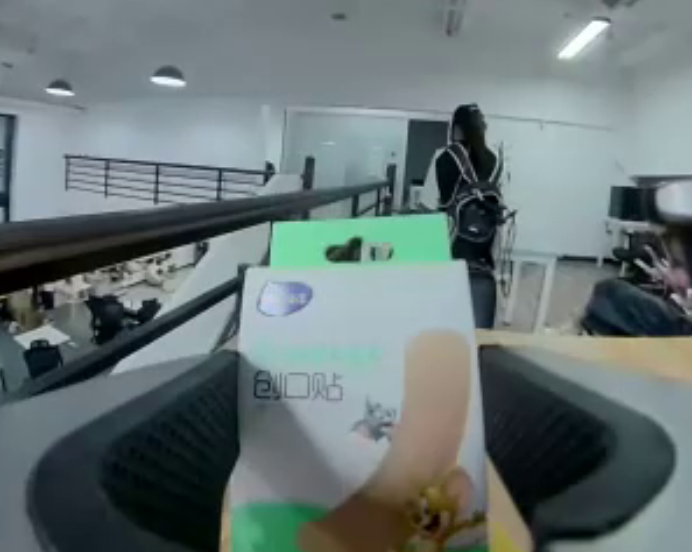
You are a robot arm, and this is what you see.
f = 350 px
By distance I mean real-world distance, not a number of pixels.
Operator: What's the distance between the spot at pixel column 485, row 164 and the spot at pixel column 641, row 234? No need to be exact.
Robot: 3.6 metres
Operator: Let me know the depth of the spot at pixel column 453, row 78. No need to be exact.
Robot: The spot at pixel column 453, row 78 sits about 4.6 metres away.
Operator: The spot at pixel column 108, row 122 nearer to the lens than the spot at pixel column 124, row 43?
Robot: no
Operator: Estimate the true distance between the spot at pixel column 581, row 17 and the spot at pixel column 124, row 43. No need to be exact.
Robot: About 7.4 metres apart.
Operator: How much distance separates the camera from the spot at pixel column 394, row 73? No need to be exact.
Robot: 4.8 metres.
